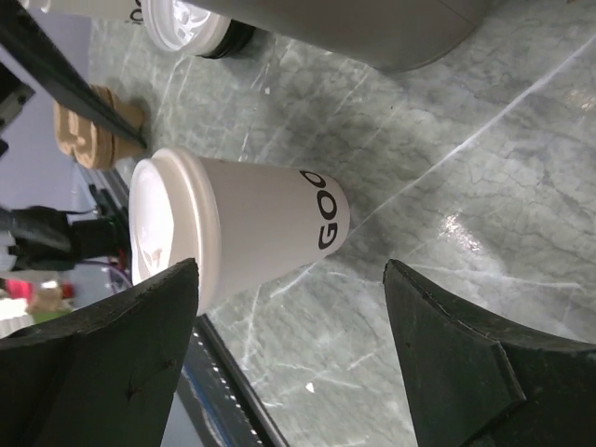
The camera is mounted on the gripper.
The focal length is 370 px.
**From the wrist camera view, how far is the cup seen at (253, 223) from the fingertips? (Unit: cm)**
About 4.3 cm

**How far does the lid seen at (179, 27) sit to either side of the jaws? (Unit: cm)**
10.1 cm left

**Give the depth of the lid seen at (179, 27) relative to the camera. (Unit: cm)**
About 30.2 cm

